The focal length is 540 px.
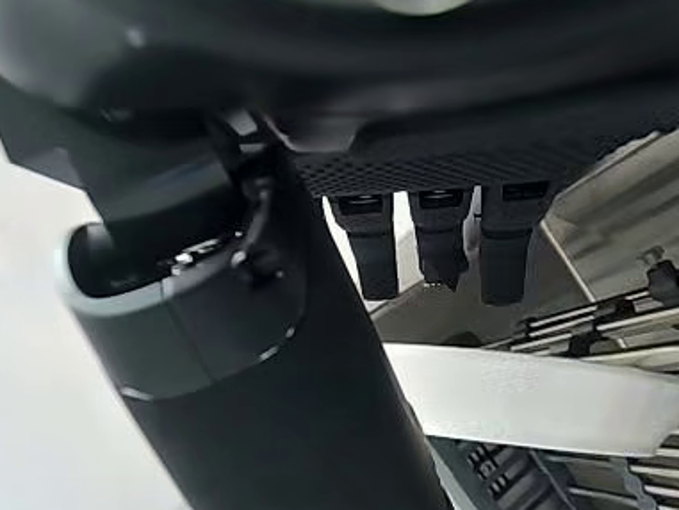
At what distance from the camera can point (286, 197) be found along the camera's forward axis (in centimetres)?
6.1

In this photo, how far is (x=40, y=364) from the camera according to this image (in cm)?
47.4

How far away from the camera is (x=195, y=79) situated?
0.168 ft

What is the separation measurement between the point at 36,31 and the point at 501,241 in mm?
124

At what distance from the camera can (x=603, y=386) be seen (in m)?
0.178

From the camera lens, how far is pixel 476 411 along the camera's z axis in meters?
0.184

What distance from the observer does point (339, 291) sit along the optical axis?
63mm

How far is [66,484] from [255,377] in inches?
19.36

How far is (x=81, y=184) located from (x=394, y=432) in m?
0.045

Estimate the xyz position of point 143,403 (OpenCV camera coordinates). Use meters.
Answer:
(-0.021, 0.016, 0.058)

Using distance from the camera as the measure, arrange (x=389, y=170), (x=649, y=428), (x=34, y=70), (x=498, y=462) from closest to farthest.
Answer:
(x=34, y=70) → (x=389, y=170) → (x=649, y=428) → (x=498, y=462)

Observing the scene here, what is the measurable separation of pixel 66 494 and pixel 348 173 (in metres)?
0.486

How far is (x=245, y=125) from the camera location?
0.058 m

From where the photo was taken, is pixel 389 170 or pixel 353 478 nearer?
pixel 353 478

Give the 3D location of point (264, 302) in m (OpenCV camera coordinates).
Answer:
(-0.008, 0.005, 0.057)

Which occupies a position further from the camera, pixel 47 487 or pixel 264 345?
pixel 47 487

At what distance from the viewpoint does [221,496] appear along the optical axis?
63 millimetres

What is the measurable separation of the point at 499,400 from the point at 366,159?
0.140 meters

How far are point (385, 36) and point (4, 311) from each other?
0.526 metres

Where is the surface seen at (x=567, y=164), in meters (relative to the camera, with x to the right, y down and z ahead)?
(0.034, -0.013, 0.083)

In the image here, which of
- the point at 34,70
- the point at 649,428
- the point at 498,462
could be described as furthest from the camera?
the point at 498,462

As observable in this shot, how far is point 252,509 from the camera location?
0.208 feet

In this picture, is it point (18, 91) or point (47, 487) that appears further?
point (47, 487)
